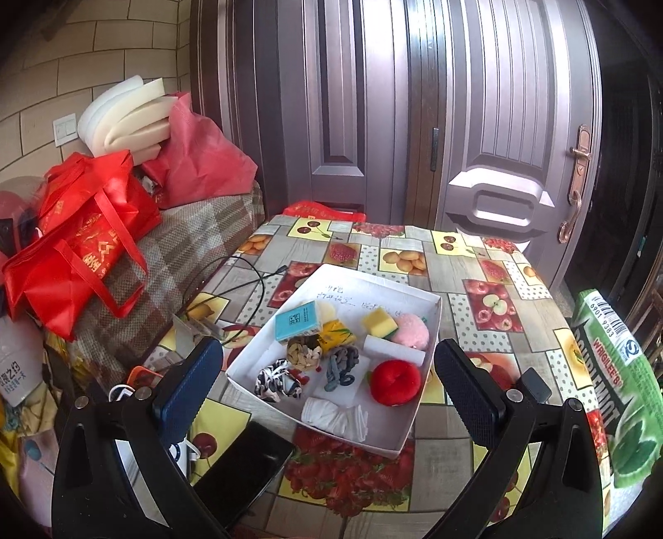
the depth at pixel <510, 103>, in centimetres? That's 60.3 cm.
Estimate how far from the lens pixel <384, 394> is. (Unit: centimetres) Its depth is about 29.6 cm.
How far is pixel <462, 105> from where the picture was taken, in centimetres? Roughly 68.6 cm.
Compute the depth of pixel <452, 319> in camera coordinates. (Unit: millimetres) It's 452 mm away.
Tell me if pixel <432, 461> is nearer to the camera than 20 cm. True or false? false
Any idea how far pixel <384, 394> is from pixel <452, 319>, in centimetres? Just about 24.0 cm.
